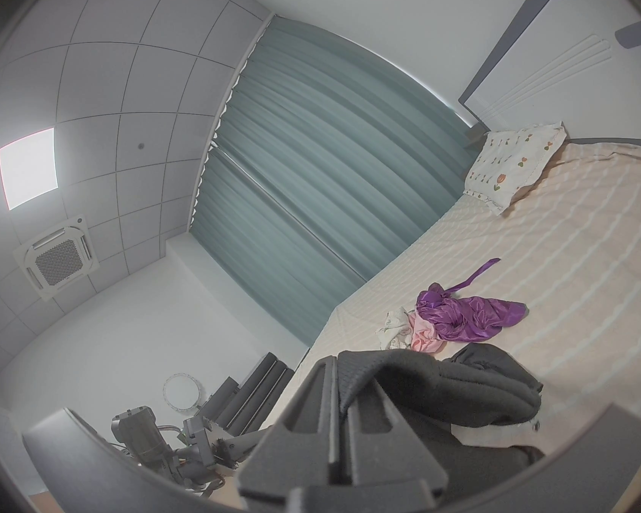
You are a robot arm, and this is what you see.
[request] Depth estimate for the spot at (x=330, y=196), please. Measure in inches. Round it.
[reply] around 72 in
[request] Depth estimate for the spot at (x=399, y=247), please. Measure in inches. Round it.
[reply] around 69 in
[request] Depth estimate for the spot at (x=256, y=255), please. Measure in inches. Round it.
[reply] around 102 in
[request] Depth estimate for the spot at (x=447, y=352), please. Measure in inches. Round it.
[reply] around 16 in
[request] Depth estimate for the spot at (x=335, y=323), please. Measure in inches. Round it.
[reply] around 60 in
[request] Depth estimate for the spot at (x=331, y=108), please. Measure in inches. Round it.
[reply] around 58 in
